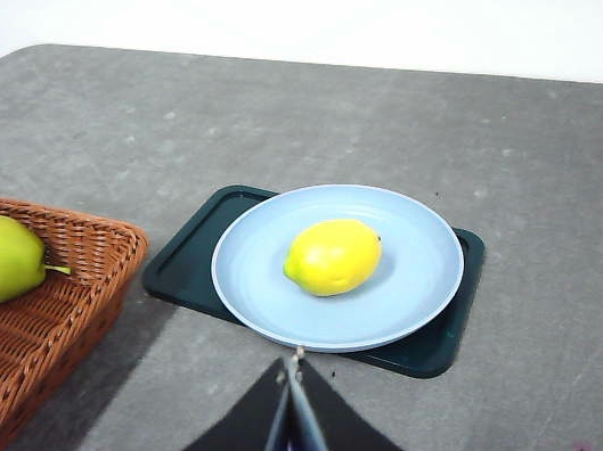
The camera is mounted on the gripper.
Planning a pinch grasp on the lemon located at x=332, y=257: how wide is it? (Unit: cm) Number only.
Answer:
7
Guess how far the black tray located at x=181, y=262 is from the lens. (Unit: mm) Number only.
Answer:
460
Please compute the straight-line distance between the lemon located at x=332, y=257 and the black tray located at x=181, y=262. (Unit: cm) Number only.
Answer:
16
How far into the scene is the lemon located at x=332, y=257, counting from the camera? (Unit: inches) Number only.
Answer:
15
